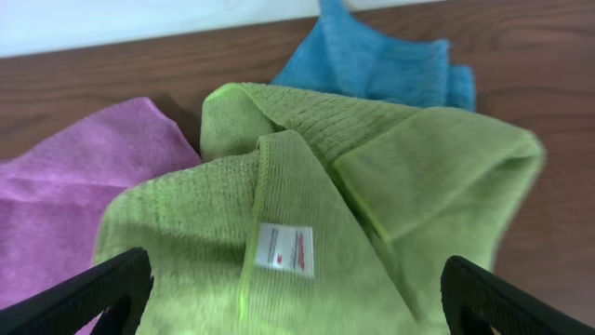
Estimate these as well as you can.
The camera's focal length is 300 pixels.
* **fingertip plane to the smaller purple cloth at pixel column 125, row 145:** 0.120 meters
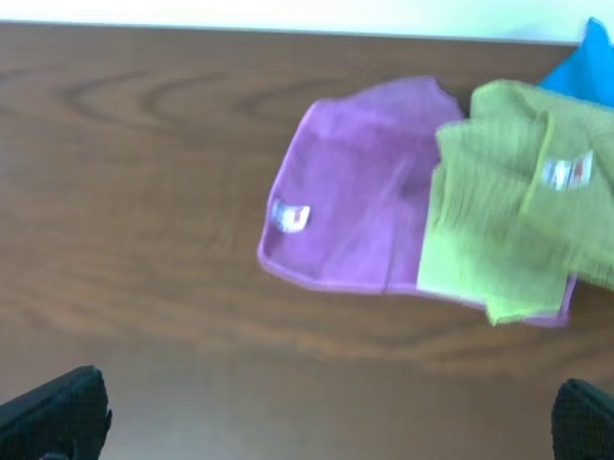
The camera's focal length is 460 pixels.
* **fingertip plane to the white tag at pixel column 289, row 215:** 0.310 meters
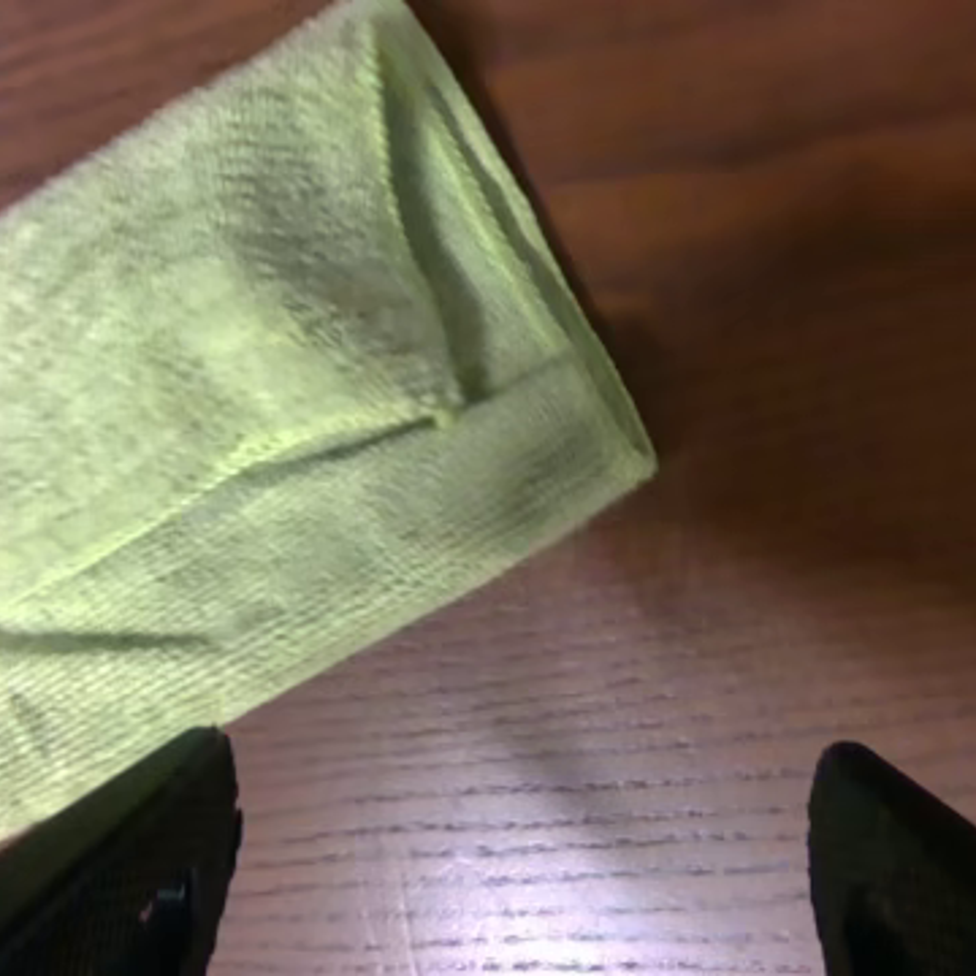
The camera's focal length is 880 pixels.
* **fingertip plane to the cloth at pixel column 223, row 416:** 0.077 meters
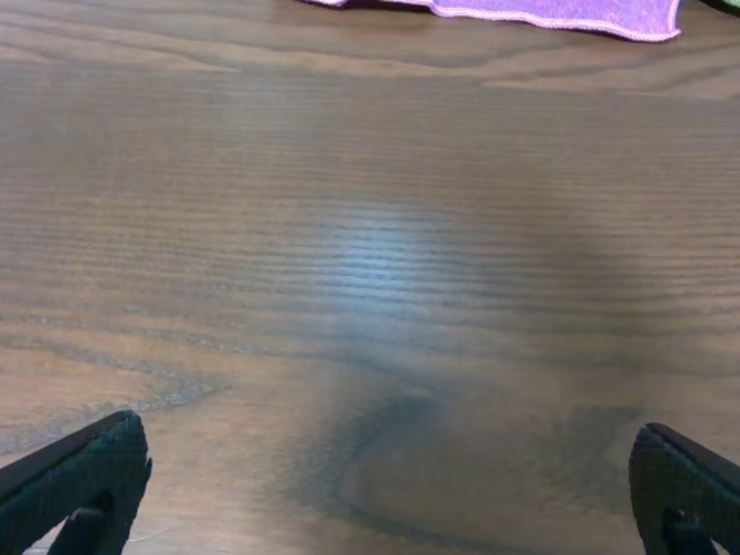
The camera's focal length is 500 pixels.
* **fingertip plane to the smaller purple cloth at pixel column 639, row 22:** 0.260 meters
